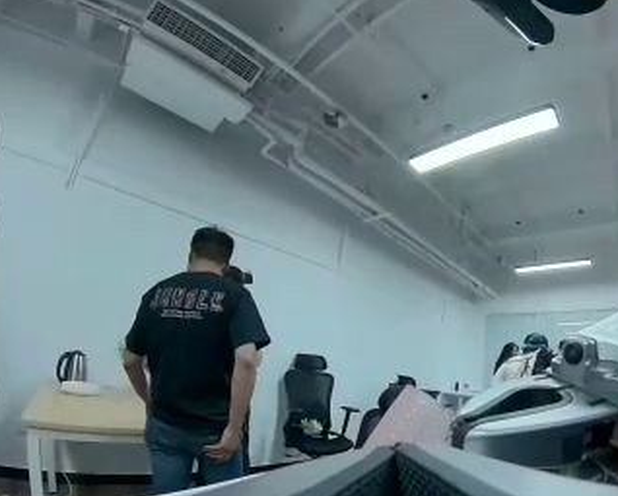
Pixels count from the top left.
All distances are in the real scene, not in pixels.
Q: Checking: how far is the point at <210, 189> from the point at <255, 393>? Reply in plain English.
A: 1.91 m or so.
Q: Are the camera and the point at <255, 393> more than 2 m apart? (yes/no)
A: Yes
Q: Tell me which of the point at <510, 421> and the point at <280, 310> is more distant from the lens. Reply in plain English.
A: The point at <280, 310>, I'd say.
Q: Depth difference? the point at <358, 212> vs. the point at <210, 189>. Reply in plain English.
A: Just about 0.51 m.
